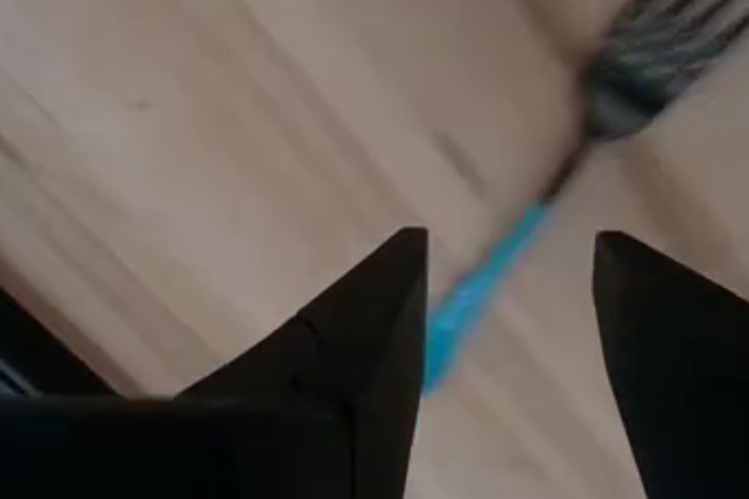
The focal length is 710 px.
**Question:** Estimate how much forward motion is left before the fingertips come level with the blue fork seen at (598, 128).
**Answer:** 6.2 centimeters

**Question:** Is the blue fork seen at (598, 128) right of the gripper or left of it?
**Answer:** right

